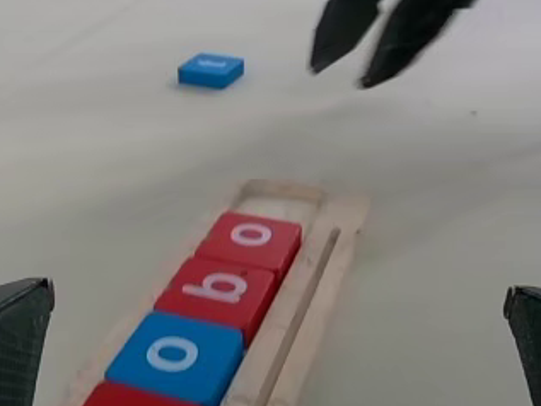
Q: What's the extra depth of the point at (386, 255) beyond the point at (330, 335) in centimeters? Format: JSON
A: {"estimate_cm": 3.9}
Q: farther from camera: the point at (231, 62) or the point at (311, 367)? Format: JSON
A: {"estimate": "point at (231, 62)"}
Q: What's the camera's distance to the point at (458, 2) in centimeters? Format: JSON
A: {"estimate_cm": 30.7}
